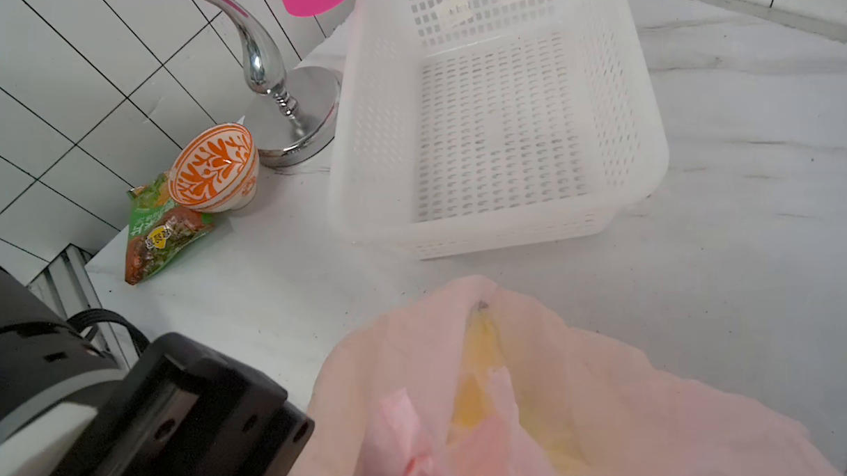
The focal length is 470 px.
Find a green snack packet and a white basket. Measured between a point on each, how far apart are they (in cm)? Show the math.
Green snack packet: at (163, 233), depth ≈ 54.2 cm
White basket: at (499, 118), depth ≈ 52.9 cm
Gap in the image plane ≈ 40.5 cm
Depth gap = 54.2 - 52.9 = 1.3 cm
Straight-line distance = √(gap in the image plane² + depth gap²) = √(40.5² + 1.3²) = 40.5 cm
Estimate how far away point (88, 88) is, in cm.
55.4
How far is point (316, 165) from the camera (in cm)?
57.6
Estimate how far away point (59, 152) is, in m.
0.561
